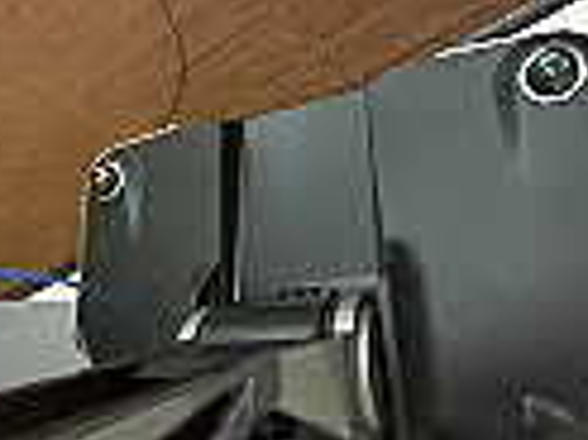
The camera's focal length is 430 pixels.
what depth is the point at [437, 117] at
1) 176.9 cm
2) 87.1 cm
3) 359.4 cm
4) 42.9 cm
4) 42.9 cm
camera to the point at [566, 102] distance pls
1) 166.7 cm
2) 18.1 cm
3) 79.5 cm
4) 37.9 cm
4) 37.9 cm
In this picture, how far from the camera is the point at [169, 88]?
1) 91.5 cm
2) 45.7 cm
1) 91.5 cm
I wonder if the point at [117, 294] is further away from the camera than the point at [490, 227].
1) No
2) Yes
2) Yes
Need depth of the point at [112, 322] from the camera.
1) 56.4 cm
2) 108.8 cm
1) 56.4 cm
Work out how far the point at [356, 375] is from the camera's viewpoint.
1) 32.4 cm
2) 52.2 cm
1) 32.4 cm
